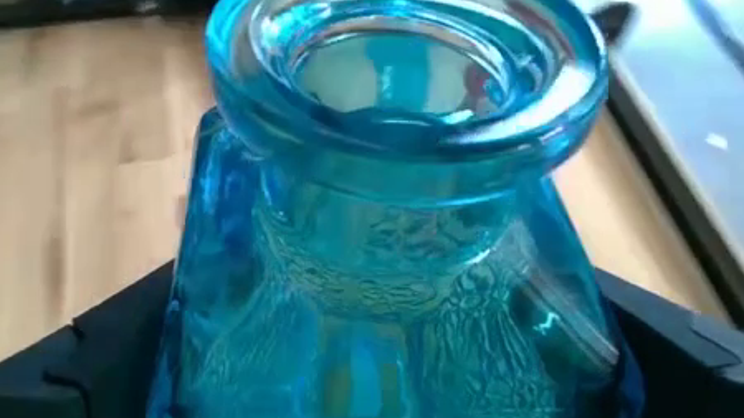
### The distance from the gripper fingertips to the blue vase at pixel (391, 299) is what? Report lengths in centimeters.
3.6

